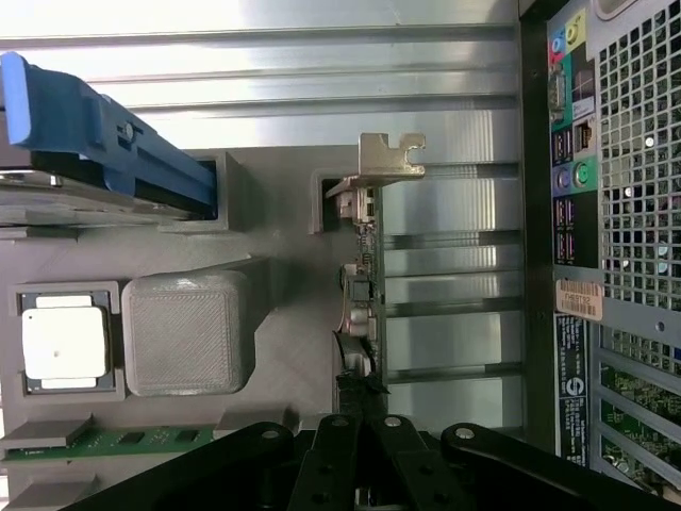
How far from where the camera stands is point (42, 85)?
0.254ft

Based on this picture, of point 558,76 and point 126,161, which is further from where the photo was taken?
point 558,76

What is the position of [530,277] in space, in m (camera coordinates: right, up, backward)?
(0.106, -0.009, -0.232)

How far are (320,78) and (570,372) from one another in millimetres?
219

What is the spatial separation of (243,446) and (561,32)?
0.788 ft

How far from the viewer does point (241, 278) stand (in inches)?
4.10

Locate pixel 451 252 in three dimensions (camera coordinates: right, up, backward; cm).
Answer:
(6.6, 0.4, -24.6)

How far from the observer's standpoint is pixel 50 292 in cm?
22.0

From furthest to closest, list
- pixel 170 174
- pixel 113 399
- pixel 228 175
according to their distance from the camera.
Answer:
pixel 113 399 → pixel 228 175 → pixel 170 174

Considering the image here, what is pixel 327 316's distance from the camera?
24.1 cm

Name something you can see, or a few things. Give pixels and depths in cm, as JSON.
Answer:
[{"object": "orange sticker", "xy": [580, 301], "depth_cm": 20.9}, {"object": "silver bracket", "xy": [389, 157], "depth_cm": 11.7}]

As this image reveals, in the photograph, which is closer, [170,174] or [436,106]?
[170,174]

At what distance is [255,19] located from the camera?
237mm

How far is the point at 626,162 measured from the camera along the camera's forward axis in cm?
17.5

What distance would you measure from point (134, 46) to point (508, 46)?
0.704 ft

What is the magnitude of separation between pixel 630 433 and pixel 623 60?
19.6cm

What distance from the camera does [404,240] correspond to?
24.6 centimetres

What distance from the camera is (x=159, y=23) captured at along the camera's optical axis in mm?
236
